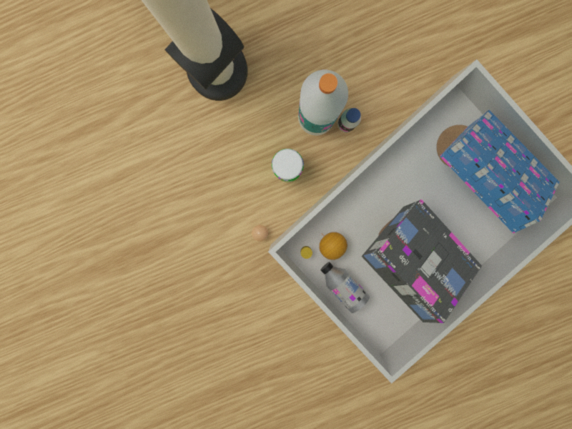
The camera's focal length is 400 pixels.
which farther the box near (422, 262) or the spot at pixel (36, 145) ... The spot at pixel (36, 145)
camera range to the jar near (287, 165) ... 832 millimetres
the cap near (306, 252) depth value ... 959 millimetres
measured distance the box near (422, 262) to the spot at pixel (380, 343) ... 299 millimetres
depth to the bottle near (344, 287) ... 926 millimetres
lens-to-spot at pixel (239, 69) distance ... 928 millimetres
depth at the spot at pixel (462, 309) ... 888 millimetres
